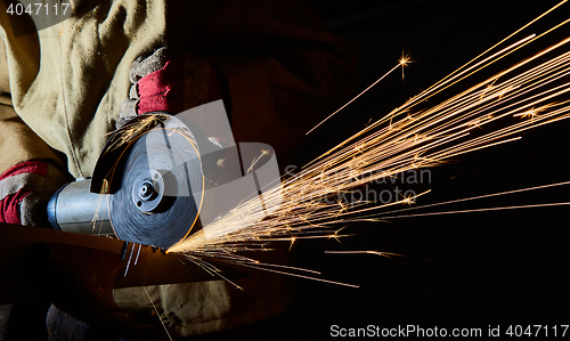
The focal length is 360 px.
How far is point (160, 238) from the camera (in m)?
0.464
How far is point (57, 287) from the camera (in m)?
0.354
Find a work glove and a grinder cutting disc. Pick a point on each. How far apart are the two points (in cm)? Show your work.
Work glove: at (171, 84), depth ≈ 53.3 cm
Grinder cutting disc: at (157, 186), depth ≈ 45.0 cm
Gap in the image plane ≈ 14.5 cm
Depth gap = 53.3 − 45.0 = 8.3 cm
Distance = √(gap in the image plane² + depth gap²) = √(14.5² + 8.3²) = 16.7 cm
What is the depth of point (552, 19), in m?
0.667
